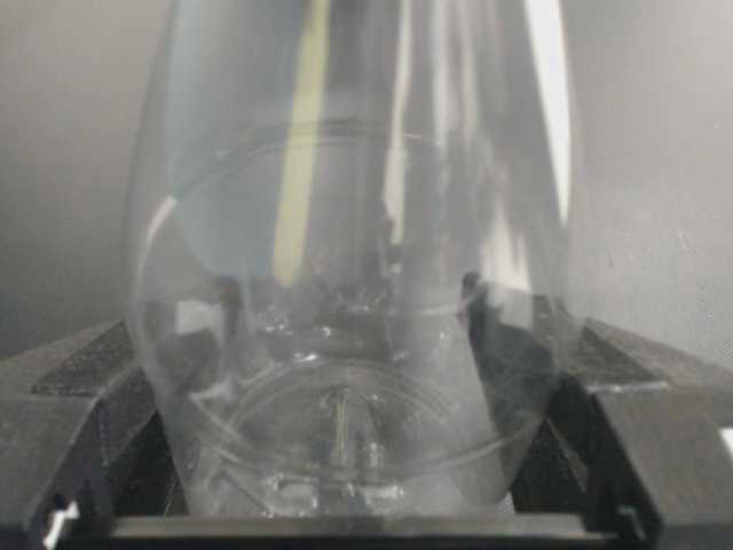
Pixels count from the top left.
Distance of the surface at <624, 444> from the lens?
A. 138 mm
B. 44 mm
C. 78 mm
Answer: C
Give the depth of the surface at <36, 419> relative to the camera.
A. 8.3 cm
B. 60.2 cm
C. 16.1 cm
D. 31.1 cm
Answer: A
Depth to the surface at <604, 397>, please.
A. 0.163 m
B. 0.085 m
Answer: B
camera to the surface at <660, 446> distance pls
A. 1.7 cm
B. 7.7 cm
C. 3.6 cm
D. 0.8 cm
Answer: B
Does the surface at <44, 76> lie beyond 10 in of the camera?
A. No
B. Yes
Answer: A
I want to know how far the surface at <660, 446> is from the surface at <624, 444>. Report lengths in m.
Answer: 0.004 m
